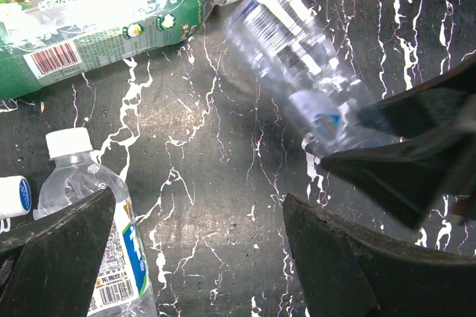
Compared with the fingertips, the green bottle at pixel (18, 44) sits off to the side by 4.6in left.
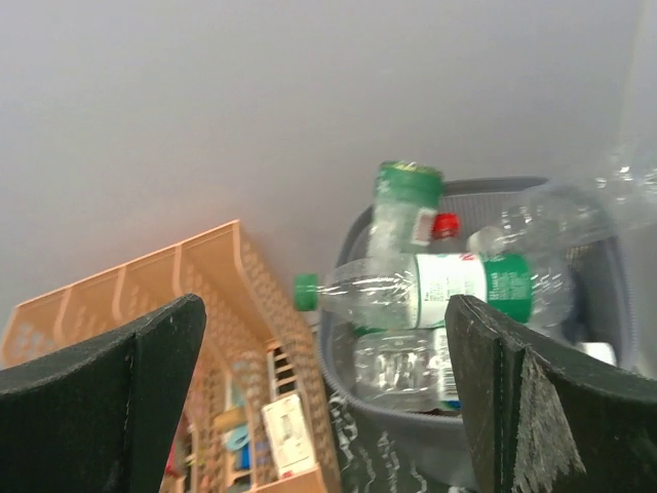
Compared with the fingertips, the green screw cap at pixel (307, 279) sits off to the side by 1.1in left.
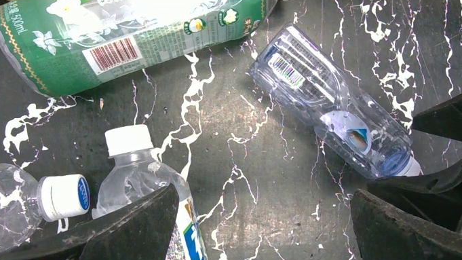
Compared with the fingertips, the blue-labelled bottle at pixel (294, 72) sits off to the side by 0.9in right.
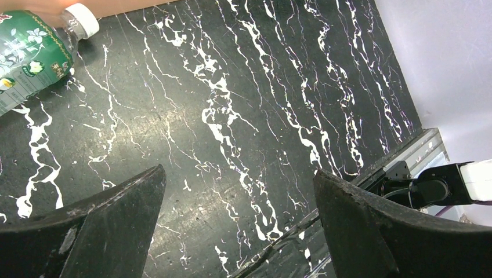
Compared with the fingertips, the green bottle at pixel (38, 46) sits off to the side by 6.8in left.
